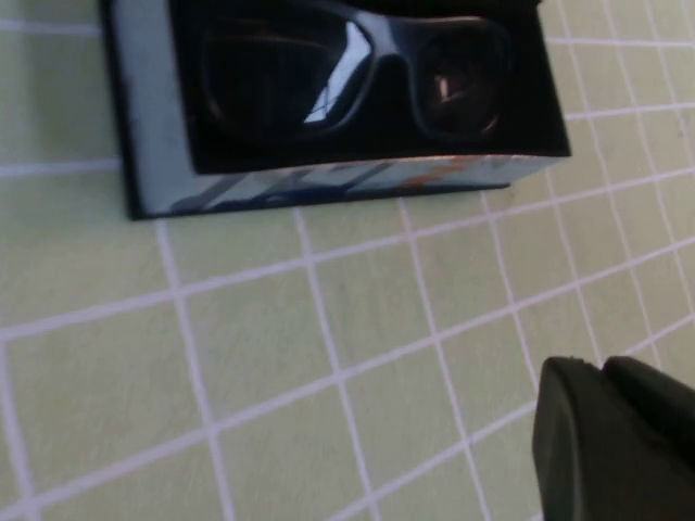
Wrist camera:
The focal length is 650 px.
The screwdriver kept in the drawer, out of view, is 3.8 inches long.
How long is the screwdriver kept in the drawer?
The screwdriver is 3.8 inches long.
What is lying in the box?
A pair of dark glasses is lying in the box.
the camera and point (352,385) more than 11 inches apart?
No
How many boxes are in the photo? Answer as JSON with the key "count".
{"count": 1}
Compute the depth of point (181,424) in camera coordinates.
7 inches
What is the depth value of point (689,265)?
14 inches
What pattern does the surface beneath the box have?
It has a grid of pale lines.
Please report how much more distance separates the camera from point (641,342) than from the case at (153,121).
5 inches
